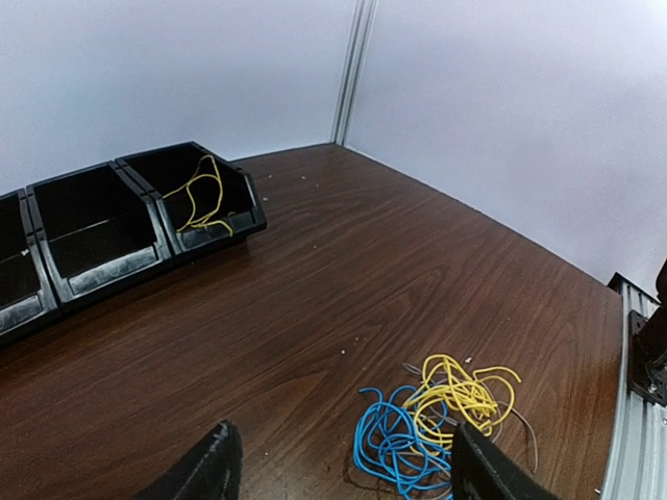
Tell me the distance between the camera and the bin seen at (104, 245). Reply in plain English. It's about 34.9 cm away.
Farther one, the point at (53, 301) or the point at (139, 326)? Reply in plain English. That would be the point at (139, 326).
How far from the bin seen at (104, 245) is the blue coil seen at (401, 443)? Reply in plain English. Straight line: 37.7 cm.
How do the blue coil seen at (401, 443) and the point at (533, 221) compare, which is closer to the camera? Reply in plain English. The nearer one is the blue coil seen at (401, 443).
Distance of the point at (272, 91) from the lens? Reply in plain English. The camera is 63.4 cm from the point at (272, 91).
What's the depth to the yellow coil seen at (459, 401)? Reply in plain English. It's roughly 25.1 cm from the lens.
Looking at this photo, what's the depth of the point at (415, 50)? Reply in plain English. Roughly 63.8 cm.
If I drew a straight line from the point at (584, 438) to the yellow coil seen at (459, 401), how long would it be? Reply in plain English. Approximately 15.1 cm.
